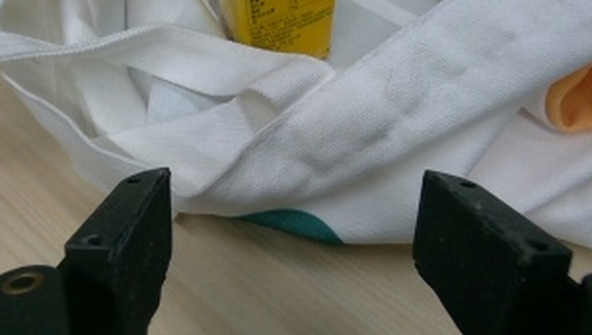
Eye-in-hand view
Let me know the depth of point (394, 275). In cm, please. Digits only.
16.3

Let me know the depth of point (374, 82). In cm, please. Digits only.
13.9

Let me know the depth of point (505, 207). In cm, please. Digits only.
8.4

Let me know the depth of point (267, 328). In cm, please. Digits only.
15.1

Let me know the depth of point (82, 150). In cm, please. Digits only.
14.6

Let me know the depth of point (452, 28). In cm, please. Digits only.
13.9

